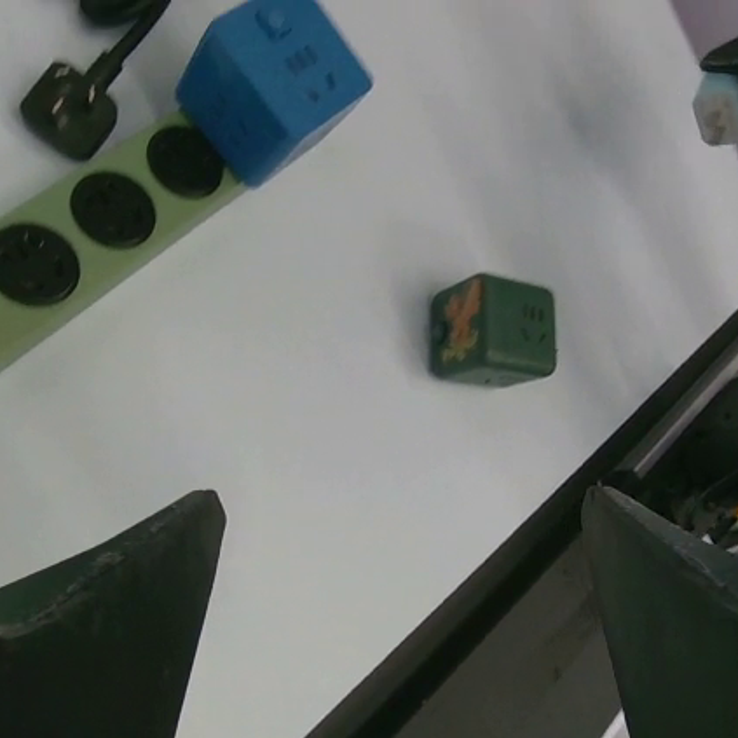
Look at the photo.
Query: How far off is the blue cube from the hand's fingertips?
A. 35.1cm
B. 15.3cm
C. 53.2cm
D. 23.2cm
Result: D
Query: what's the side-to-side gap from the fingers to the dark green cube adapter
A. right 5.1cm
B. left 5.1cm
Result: A
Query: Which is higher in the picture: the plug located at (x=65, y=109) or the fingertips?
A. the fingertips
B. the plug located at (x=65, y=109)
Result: B
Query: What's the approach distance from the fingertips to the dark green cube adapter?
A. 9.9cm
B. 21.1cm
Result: B
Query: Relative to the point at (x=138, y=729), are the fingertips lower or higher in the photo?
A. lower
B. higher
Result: B
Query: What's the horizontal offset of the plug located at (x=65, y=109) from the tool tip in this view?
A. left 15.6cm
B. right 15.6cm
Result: A
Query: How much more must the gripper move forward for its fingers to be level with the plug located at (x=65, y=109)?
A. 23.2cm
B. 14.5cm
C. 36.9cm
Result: A
